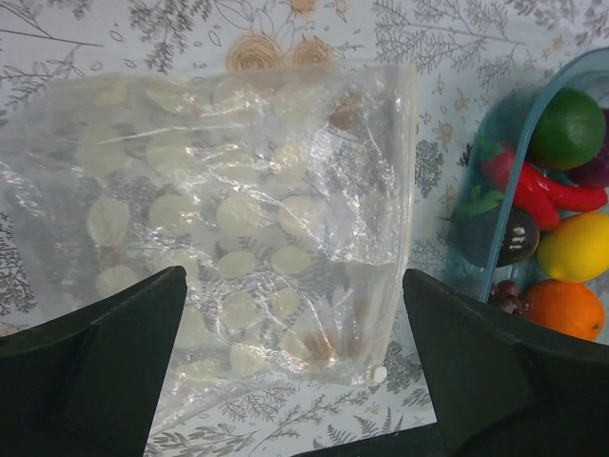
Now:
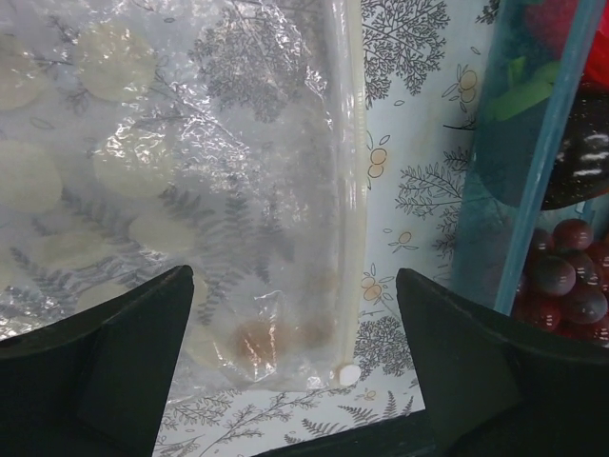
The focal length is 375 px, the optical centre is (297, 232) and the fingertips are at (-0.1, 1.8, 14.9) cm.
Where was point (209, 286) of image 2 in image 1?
[297, 302]
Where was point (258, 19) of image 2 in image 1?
[358, 150]
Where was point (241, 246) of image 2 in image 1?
[322, 276]
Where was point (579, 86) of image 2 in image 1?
[509, 203]
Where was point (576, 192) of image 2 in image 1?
[512, 256]
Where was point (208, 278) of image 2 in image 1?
[298, 296]
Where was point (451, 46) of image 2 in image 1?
[444, 175]
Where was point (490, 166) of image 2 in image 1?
[462, 242]
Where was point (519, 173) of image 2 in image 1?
[478, 247]
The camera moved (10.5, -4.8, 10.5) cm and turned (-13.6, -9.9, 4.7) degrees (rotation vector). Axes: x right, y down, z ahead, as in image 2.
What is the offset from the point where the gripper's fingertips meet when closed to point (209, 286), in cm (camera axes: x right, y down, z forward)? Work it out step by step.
Same point in image 1: (297, 302)
Lens distortion: small
Corrected for the turn = (297, 302) rotated by (13.6, 9.9, -4.7) degrees = (364, 210)
Disparity in x = 364 - 209 = 155 px
Pixels from centre = 364 - 297 = 67 px
Depth = (focal length · move right - pixels from centre · move ahead) / disparity = (375 · 10.5 - 67 · 10.5) / 155 = (3937.5 - 703.5) / 155 = 3234 / 155 = 20.9 cm
Right of the camera = (x - centre x) · depth / focal length = (209 - 297) · 20.9 / 375 = -4.9 cm
Down from the camera = (y - centre y) · depth / focal length = (286 - 232) · 20.9 / 375 = 3.0 cm
From the fingertips = (right, down, depth) - fingertips = (-4.9, 3.0, 20.9) - (-0.1, 1.8, 14.9) = (-4.8, 1.2, 6.0) cm
Would the fingertips close on that exact spot? no
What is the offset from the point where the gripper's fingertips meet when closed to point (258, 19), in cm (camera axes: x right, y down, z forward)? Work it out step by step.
Same point in image 1: (358, 150)
Lens distortion: small
Corrected for the turn = (358, 150) rotated by (13.6, 9.9, -4.7) degrees = (424, 35)
Disparity in x = 424 - 258 = 166 px
Pixels from centre = 424 - 297 = 127 px
Depth = (focal length · move right - pixels from centre · move ahead) / disparity = (375 · 10.5 - 127 · 10.5) / 166 = (3937.5 - 1333.5) / 166 = 2604 / 166 = 15.7 cm
Right of the camera = (x - centre x) · depth / focal length = (258 - 297) · 15.7 / 375 = -1.6 cm
Down from the camera = (y - centre y) · depth / focal length = (19 - 232) · 15.7 / 375 = -8.9 cm
From the fingertips = (right, down, depth) - fingertips = (-1.6, -8.9, 15.7) - (-0.1, 1.8, 14.9) = (-1.5, -10.7, 0.8) cm
Would the fingertips close on that exact spot? no
